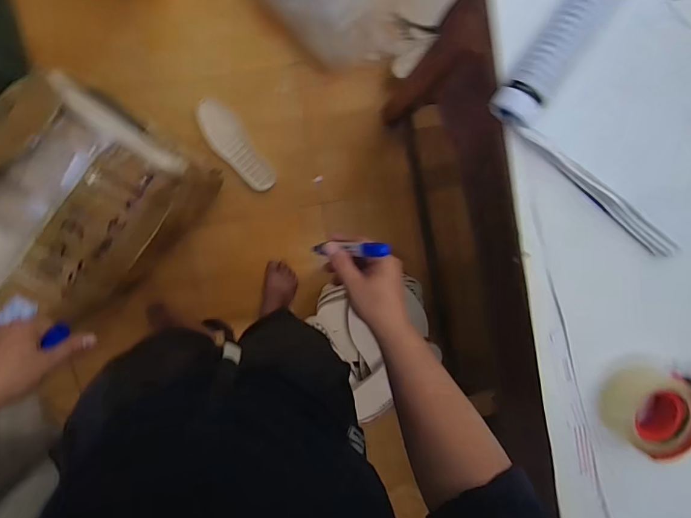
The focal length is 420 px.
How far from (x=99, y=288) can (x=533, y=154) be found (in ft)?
2.58

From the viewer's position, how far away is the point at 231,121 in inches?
44.91

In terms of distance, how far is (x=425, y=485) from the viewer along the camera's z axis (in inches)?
16.64

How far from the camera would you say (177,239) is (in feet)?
3.83

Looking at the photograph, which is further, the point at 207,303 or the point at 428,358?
the point at 207,303

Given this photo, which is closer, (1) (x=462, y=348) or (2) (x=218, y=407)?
(2) (x=218, y=407)

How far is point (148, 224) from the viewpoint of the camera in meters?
0.82

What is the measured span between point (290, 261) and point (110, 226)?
1.727 feet

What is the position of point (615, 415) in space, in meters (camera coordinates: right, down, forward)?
(0.365, 0.211, 0.570)

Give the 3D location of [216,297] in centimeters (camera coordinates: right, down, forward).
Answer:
(-36.5, 10.9, 120.4)

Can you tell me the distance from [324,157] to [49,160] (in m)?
0.66

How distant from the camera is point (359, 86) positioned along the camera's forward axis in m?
1.14

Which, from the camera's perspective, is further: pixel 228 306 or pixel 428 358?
pixel 228 306

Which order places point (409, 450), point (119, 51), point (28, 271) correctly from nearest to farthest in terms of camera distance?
point (409, 450) → point (28, 271) → point (119, 51)

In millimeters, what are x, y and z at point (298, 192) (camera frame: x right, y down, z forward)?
(-136, -190, 1219)

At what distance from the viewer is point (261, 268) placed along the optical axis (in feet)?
4.03

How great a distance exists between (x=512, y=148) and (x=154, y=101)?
1.06 meters

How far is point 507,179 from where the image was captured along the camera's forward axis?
535 millimetres

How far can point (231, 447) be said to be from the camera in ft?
1.69

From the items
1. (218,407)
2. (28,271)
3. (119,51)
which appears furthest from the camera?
(119,51)

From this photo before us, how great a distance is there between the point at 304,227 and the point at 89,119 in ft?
2.00

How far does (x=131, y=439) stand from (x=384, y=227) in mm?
885

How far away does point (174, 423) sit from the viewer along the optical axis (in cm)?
49.8
